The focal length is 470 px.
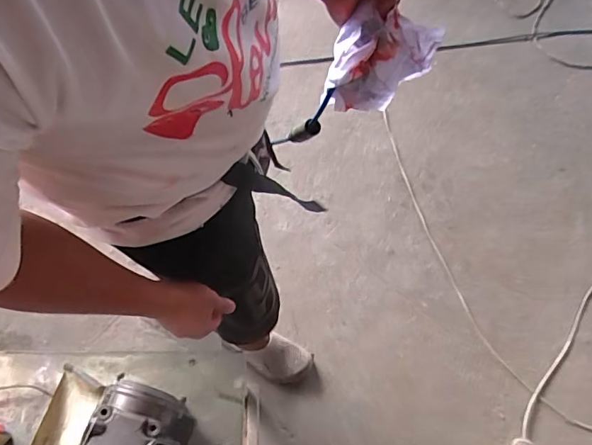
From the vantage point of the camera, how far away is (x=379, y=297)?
1352mm

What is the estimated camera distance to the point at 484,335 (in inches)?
50.57

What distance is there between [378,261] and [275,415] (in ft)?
1.745

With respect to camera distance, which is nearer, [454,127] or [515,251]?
[515,251]

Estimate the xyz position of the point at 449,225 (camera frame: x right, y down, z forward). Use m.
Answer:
(0.478, 0.010, 1.465)

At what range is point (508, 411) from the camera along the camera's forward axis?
120.3 cm

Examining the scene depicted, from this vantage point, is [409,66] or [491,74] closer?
[409,66]

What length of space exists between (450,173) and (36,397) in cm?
132.4

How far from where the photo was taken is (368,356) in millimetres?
1270

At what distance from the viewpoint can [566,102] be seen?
5.627ft

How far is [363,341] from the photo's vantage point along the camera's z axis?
4.224 feet

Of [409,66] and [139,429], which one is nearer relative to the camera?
[139,429]

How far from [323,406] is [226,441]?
2.031 ft

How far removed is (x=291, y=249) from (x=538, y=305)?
2.382ft

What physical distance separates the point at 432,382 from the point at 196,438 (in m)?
0.777

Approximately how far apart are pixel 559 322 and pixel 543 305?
0.199 ft

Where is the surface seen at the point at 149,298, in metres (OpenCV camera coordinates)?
(-0.165, 0.086, 0.520)

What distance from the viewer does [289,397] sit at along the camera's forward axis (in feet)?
4.029

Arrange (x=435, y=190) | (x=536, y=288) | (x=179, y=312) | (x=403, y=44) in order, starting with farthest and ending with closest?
(x=435, y=190) > (x=536, y=288) > (x=403, y=44) > (x=179, y=312)

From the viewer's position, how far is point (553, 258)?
55.72 inches

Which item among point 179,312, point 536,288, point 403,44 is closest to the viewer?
point 179,312

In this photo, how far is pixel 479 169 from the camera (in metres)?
1.561

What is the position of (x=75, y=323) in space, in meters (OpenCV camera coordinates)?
(-0.629, 0.288, 1.310)
